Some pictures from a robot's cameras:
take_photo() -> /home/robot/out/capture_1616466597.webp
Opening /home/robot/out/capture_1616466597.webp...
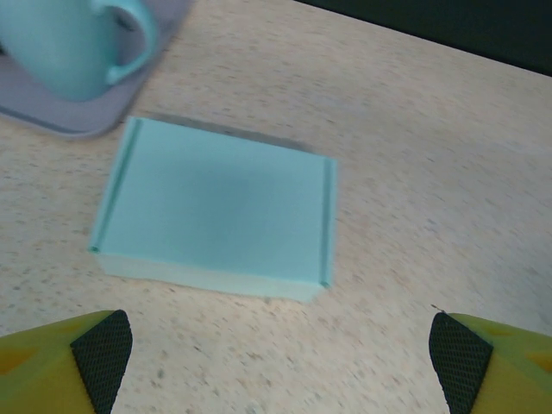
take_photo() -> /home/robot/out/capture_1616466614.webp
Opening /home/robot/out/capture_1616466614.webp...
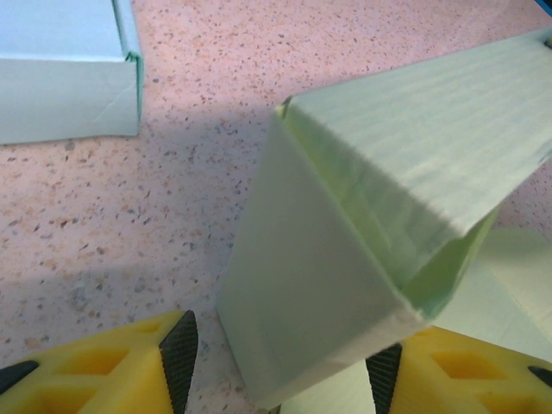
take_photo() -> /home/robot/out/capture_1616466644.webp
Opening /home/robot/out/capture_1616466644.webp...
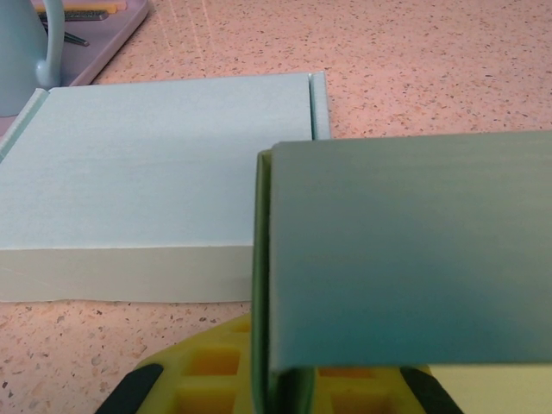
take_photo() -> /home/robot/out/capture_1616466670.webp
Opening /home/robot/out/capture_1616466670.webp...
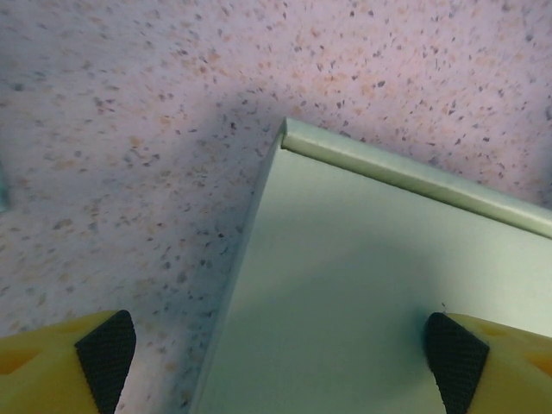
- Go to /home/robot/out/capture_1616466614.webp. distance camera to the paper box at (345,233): 57 millimetres
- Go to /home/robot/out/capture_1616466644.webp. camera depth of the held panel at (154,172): 137 millimetres
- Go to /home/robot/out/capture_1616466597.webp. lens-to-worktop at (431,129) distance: 359 millimetres
